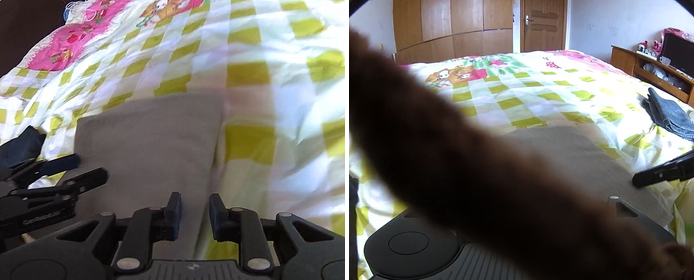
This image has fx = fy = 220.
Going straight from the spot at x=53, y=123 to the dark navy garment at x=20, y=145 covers 11 cm.
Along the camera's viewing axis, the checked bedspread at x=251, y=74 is 27 cm out.
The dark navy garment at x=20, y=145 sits 47 cm from the camera.
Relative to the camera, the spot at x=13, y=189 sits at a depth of 18 cm.
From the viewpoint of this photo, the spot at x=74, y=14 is 118 cm away.
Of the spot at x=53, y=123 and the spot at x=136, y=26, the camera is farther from the spot at x=136, y=26.
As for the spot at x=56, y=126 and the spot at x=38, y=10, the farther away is the spot at x=38, y=10.
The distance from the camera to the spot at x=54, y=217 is 16 cm.
